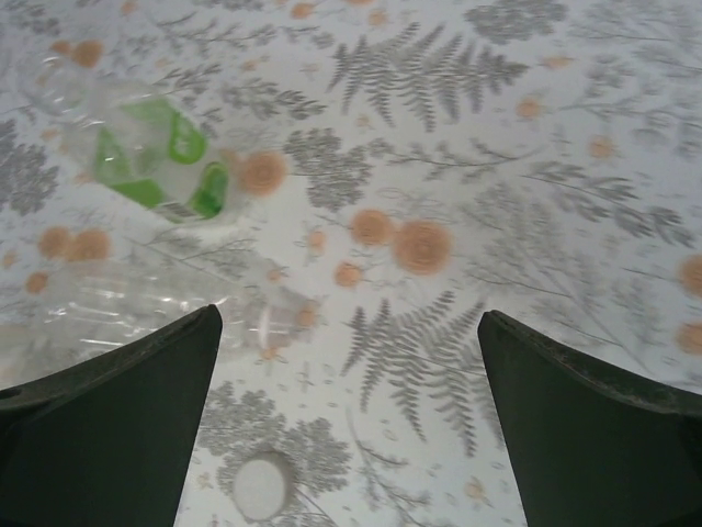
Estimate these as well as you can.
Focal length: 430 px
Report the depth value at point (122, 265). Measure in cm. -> about 36.6 centimetres
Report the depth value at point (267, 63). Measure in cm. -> about 38.6 centimetres
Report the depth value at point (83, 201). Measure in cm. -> about 39.5 centimetres
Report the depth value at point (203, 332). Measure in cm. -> about 13.4 centimetres
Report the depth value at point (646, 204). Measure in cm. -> about 28.1 centimetres
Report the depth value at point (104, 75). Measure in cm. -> about 43.2 centimetres
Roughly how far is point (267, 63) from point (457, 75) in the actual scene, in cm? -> about 17.0 centimetres
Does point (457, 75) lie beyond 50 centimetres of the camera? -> nope
